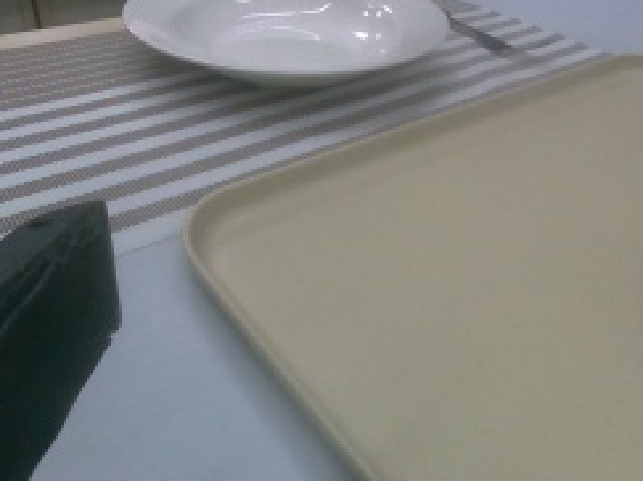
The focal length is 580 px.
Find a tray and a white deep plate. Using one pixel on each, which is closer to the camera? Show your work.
Tray: pixel (427, 265), depth ≈ 23.2 cm
White deep plate: pixel (279, 25), depth ≈ 43.9 cm
Comparison: 23.2 < 43.9
Closer to the camera: tray
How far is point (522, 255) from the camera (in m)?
0.24
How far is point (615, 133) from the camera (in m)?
0.34
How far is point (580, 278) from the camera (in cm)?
23.1
